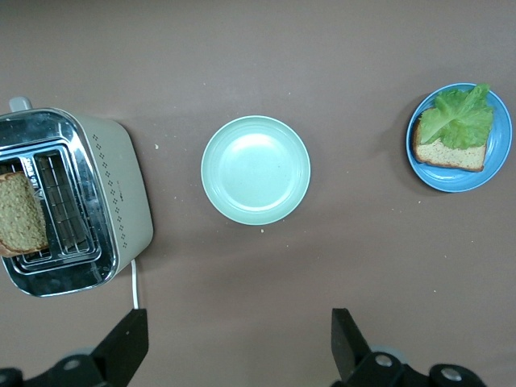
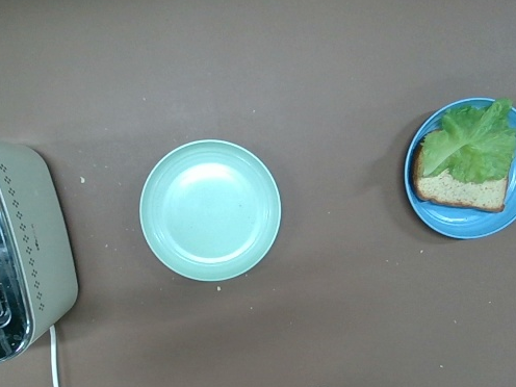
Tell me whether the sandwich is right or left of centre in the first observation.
Right.
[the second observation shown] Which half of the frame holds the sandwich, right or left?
Right.
